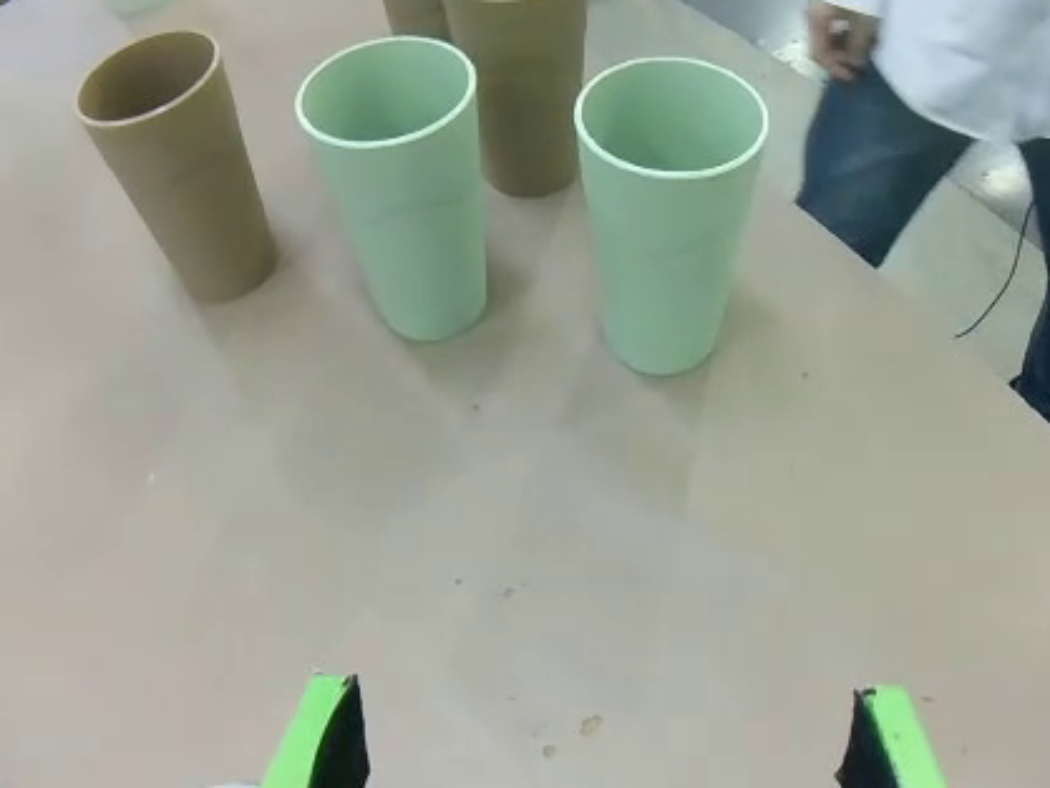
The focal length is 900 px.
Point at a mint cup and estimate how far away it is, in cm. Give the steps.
Location: (673, 129)
Opposite edges: (590, 216), (746, 216)
Size in the image = 746 - 590 = 156 px
Actual size ≈ 7.4 cm
Depth = focal length × actual size / size in the image = 900 × 7.4 / 156 = 42.7 cm
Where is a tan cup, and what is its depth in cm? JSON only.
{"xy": [180, 142], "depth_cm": 43.8}
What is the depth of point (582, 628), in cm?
43.3
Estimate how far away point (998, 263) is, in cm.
166.3
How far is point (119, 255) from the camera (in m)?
0.587
